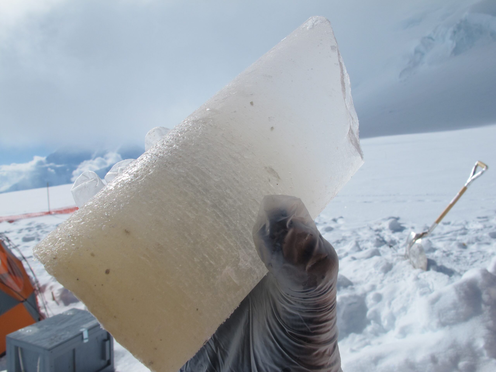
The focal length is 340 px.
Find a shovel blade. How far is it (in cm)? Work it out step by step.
Location: (418, 256)
Opposite edges: (415, 241), (424, 271)
Size in pixels = sqrt((424 - 415)^2 + (271 - 241)^2) = 31 px
Actual size: about 21.8 cm
Depth = focal length * actual size / size in pixels = 340 * 21.8 / 31 = 239.1 cm
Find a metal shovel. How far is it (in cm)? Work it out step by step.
Location: (416, 238)
Opposite edges: (409, 261), (482, 162)
Size in pixels = sqrt((482 - 409)^2 + (261 - 162)^2) = 123 px
Actual size: about 90.3 cm
Depth = focal length * actual size / size in pixels = 340 * 90.3 / 123 = 249.6 cm
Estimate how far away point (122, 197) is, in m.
0.687
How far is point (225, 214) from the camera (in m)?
0.708
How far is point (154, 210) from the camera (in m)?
0.677
